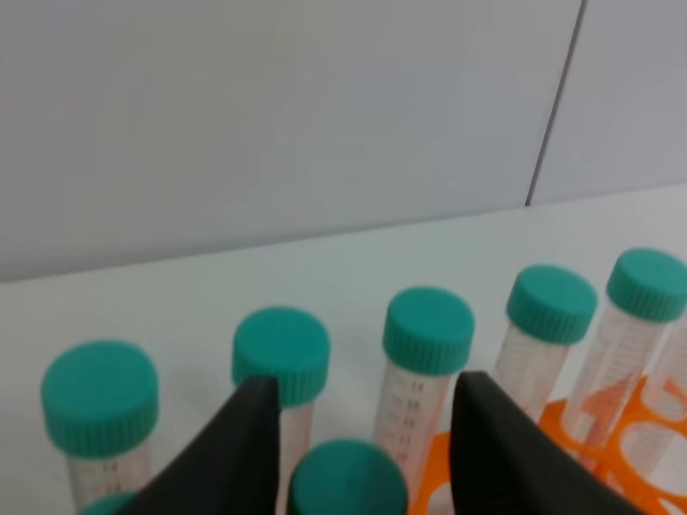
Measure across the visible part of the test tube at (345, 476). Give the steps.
Physical span ~ 1.5 cm
Edge pixels: (293, 476), (403, 476)
Apparent span = 403 - 293 = 110 px
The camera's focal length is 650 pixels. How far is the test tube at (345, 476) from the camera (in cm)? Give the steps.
Depth = focal length * physical span / apparent span = 650 * 1.5 / 110 = 8.9 cm
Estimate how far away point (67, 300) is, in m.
0.29
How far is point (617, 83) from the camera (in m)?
0.41
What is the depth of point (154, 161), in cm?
31.4
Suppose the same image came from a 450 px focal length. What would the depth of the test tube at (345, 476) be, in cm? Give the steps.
Depth = focal length * physical span / apparent span = 450 * 1.5 / 110 = 6.1 cm
